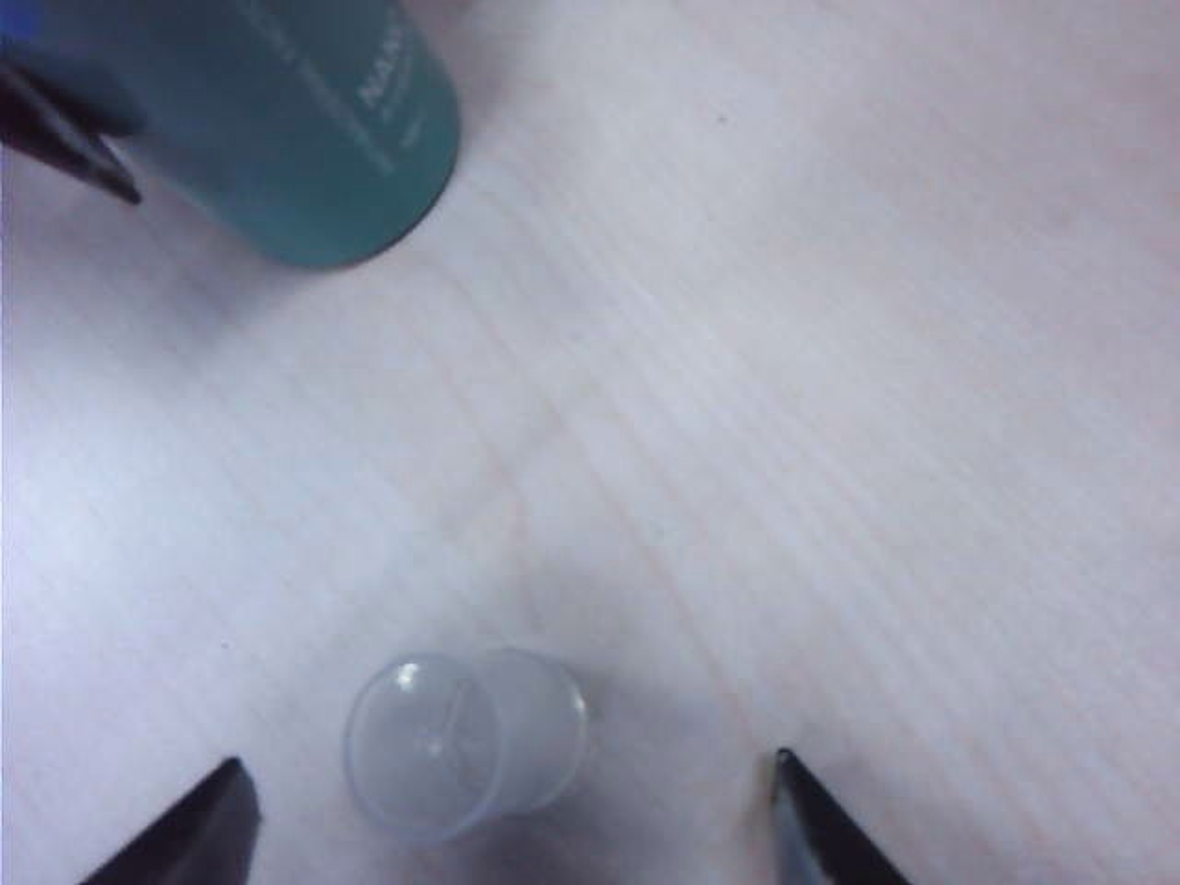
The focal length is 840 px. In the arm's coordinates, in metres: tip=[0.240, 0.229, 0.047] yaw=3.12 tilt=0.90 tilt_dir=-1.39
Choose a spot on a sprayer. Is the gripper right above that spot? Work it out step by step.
Sprayer: pixel (305, 139)
Where the gripper would land: (568, 759)
Error right in the picture ≈ -0.031 m
Error up in the picture ≈ 0.080 m
Picture right, in the arm's axes = (cos(yaw), sin(yaw)) = (cos(3.12), sin(3.12)) = (-1.000, 0.022)
Picture up, in the arm's axes = (-sin(yaw), cos(yaw)) = (-0.022, -1.000)
Move = error right × picture right + error up × picture up = -0.031 × (-1.000, 0.022) + 0.080 × (-0.022, -1.000) = (0.029, -0.081) m
New position = tip + move = (0.240, 0.229) + (0.029, -0.081) = (0.269, 0.148) m
Length of the move = √(0.029² + (-0.081)²) = 0.086 m
Lined up (within 0.02 m)? 0.086 ≥ 0.02, so no
